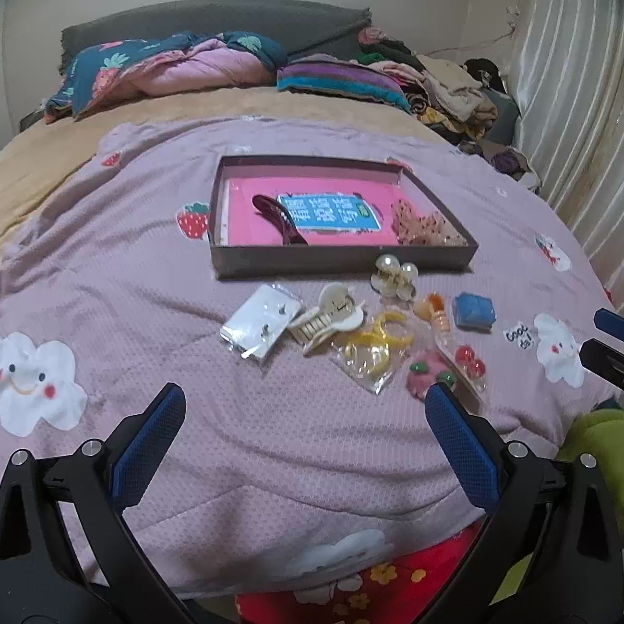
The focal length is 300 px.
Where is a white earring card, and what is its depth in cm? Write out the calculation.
Position in the image: (258, 327)
Opposite edges: (241, 305), (280, 336)
Size in pixels = √((280 − 241)² + (336 − 305)²) = 50 px
Actual size ≈ 4.1 cm
Depth = focal length × actual size ÷ size in pixels = 300 × 4.1 ÷ 50 = 24.6 cm
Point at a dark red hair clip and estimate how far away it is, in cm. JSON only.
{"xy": [278, 219], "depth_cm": 31.8}
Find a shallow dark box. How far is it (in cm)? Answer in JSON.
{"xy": [342, 267], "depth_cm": 29.0}
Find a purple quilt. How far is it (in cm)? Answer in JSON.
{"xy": [112, 288], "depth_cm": 23.5}
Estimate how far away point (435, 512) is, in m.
0.182
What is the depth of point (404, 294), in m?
0.278
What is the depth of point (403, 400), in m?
0.213
